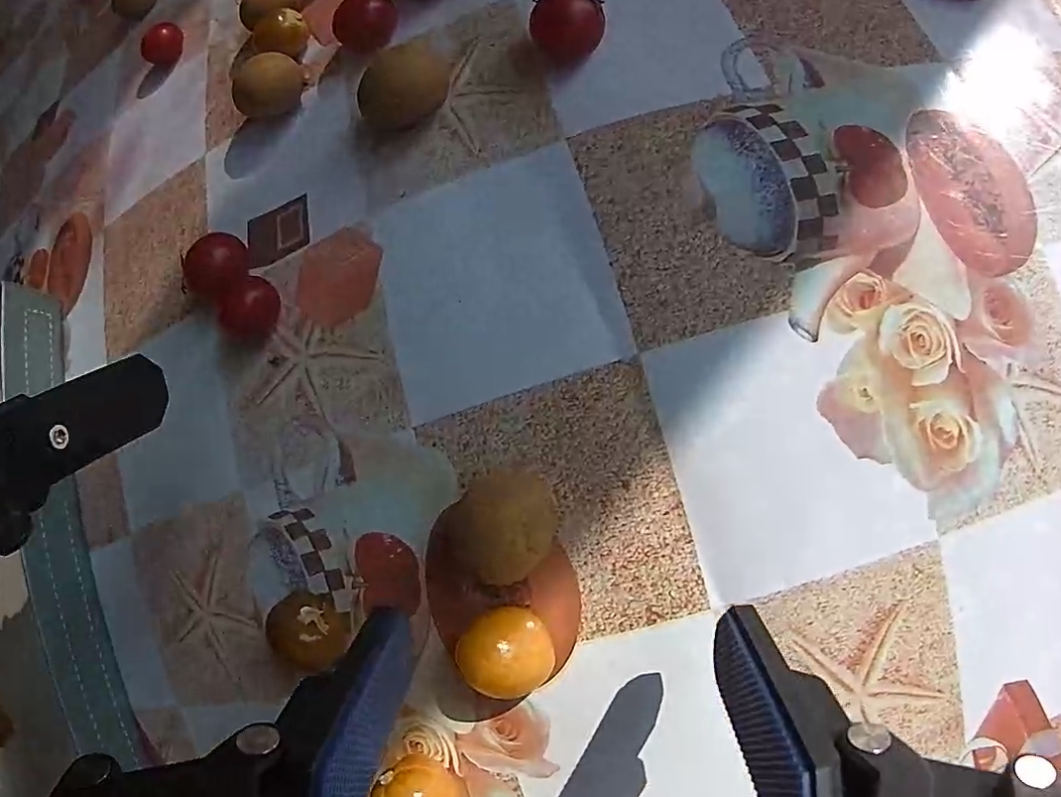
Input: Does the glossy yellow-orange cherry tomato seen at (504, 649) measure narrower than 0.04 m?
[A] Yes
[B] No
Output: A
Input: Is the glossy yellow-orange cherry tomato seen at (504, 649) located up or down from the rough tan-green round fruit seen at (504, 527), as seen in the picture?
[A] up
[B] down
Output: B
